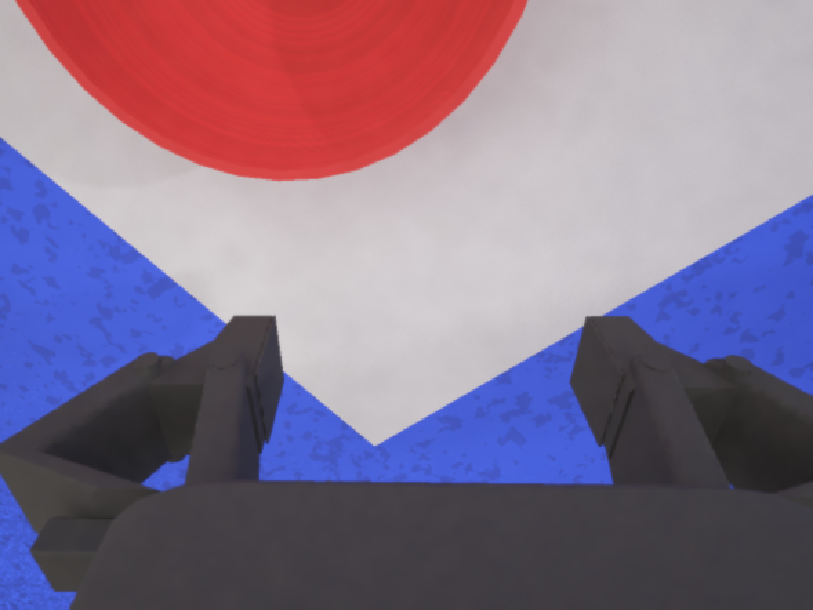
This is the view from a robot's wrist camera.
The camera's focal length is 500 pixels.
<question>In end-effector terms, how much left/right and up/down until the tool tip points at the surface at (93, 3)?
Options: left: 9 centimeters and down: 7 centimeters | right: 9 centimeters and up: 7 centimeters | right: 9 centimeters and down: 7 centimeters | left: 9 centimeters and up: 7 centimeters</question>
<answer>left: 9 centimeters and up: 7 centimeters</answer>
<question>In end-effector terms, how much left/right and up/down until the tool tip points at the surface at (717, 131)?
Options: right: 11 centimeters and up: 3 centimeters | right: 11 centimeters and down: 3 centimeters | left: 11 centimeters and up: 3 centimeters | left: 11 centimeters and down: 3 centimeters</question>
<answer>right: 11 centimeters and up: 3 centimeters</answer>
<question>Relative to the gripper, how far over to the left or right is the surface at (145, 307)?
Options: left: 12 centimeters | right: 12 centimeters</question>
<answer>left: 12 centimeters</answer>
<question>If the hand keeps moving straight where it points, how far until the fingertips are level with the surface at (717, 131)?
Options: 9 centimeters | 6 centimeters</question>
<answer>9 centimeters</answer>
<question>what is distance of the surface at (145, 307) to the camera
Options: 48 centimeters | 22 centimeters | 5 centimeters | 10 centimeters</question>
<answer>22 centimeters</answer>
